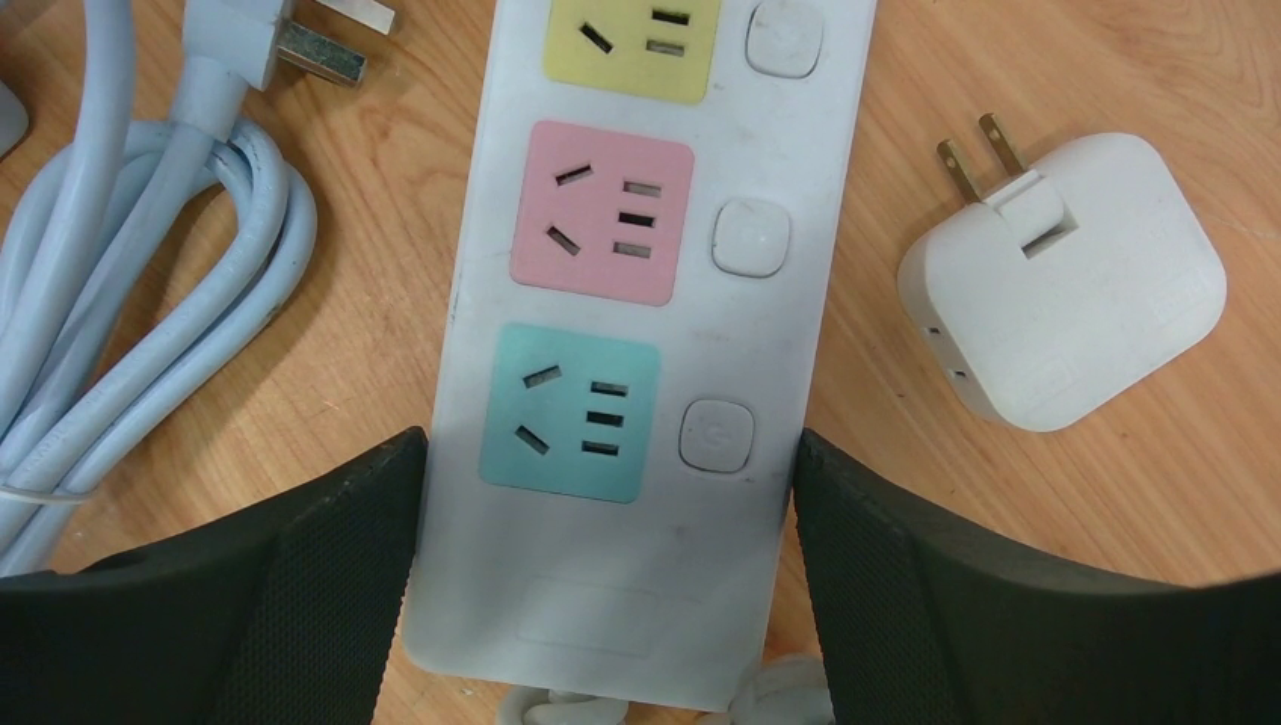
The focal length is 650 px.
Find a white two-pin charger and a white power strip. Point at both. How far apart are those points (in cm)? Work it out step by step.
White two-pin charger: pixel (1065, 283), depth ≈ 15.2 cm
White power strip: pixel (656, 192), depth ≈ 13.3 cm
Offset in the image plane ≈ 9.8 cm
Depth offset = 15.2 − 13.3 = 1.9 cm
Total distance = √(offset in the image plane² + depth offset²) = √(9.8² + 1.9²) = 10.0 cm
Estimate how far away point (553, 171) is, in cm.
13.2
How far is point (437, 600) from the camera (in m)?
0.14
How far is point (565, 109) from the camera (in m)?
0.13
